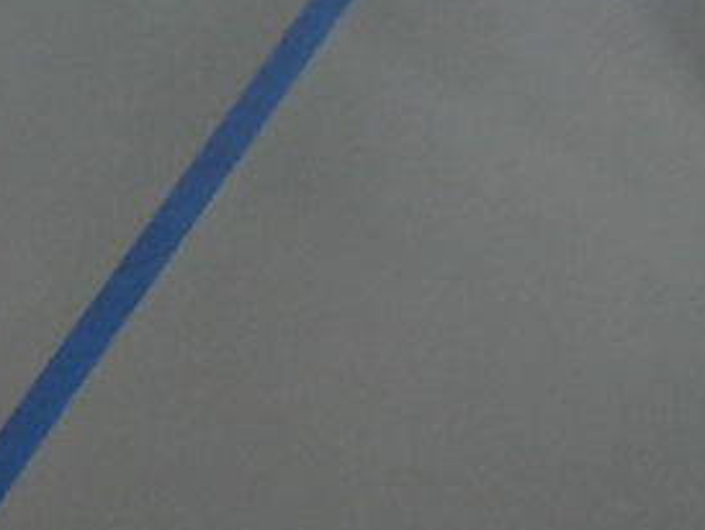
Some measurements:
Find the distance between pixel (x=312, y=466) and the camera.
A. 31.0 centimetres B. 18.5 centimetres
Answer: A
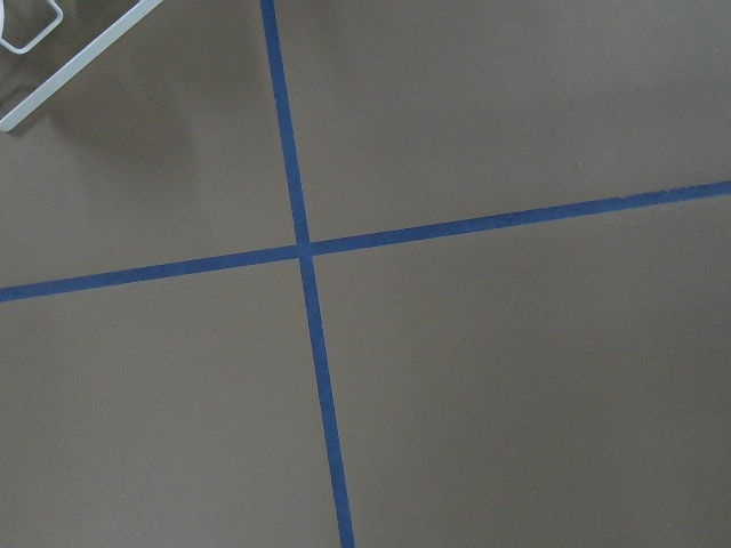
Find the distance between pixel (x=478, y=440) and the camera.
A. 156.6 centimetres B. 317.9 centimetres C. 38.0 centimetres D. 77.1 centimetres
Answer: C
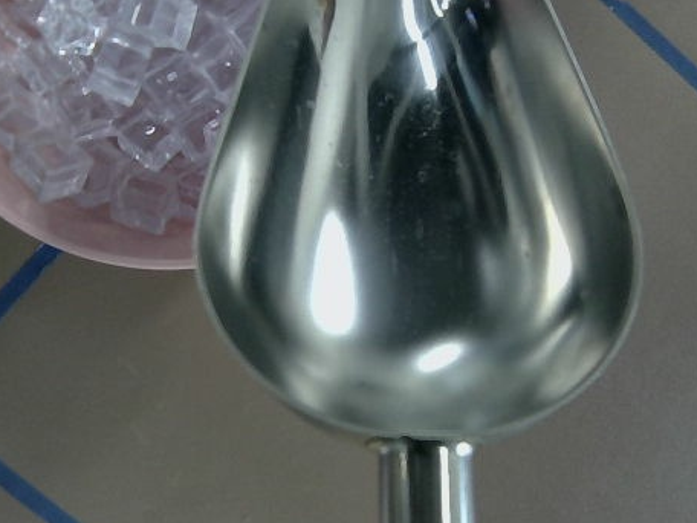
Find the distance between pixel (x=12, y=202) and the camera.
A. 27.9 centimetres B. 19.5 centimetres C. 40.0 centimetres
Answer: A
